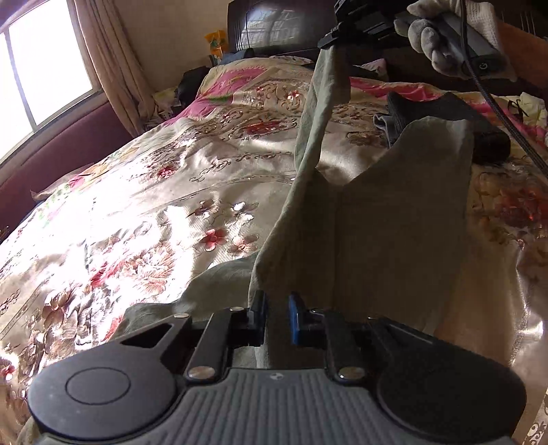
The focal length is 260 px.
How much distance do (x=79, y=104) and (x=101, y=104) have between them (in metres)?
0.204

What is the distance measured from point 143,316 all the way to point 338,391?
8.50 inches

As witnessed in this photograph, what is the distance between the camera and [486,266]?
0.607ft

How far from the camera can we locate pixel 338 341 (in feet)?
0.251

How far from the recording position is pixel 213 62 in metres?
1.523

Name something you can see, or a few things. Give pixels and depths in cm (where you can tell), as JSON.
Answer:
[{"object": "pants", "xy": [394, 219]}, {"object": "shiny floral bedspread", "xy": [164, 192], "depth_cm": 46.3}]

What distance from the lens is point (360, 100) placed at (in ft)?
1.846

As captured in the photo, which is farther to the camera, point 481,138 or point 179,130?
point 179,130

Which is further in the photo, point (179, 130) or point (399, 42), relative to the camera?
point (179, 130)

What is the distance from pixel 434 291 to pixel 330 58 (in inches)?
11.10

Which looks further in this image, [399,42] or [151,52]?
[151,52]

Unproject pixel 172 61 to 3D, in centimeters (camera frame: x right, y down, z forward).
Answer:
(-88.6, -151.1, 165.6)

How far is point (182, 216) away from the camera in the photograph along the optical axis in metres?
0.371

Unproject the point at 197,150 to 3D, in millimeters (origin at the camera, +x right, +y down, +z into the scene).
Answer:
(-194, -217, 584)

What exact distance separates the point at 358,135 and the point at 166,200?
368 millimetres

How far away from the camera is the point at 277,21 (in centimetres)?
88.4

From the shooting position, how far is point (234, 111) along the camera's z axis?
2.324 ft

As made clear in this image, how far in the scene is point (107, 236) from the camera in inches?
15.04
